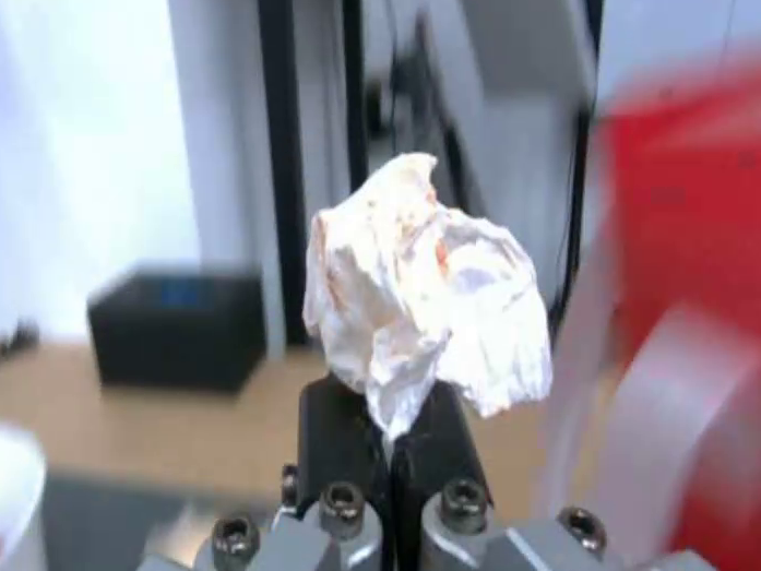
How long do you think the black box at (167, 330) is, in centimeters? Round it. It measures roughly 22 cm.
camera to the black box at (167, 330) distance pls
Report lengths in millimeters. 663 mm.
